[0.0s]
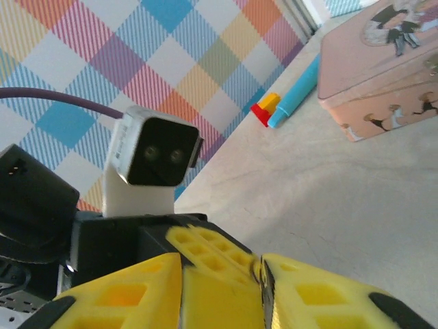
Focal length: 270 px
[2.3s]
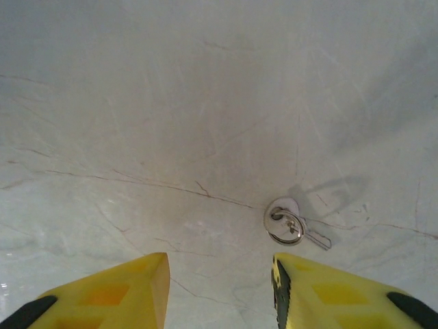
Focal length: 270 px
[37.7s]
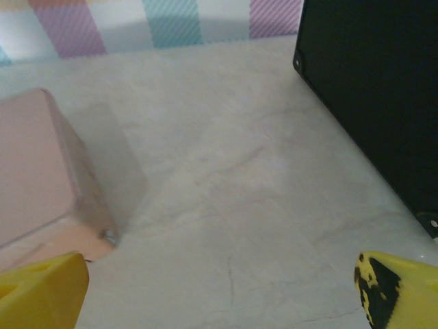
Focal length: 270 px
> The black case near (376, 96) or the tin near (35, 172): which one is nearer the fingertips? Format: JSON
{"estimate": "tin"}
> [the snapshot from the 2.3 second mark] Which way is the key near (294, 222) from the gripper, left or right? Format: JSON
{"estimate": "right"}
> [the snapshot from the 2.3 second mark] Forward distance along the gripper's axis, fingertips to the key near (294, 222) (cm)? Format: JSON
{"estimate_cm": 2.0}
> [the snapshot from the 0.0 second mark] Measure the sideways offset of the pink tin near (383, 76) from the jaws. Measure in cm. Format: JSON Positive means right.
{"right_cm": 17.9}
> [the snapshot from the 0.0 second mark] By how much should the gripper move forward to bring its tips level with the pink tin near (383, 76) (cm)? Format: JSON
{"estimate_cm": 23.4}
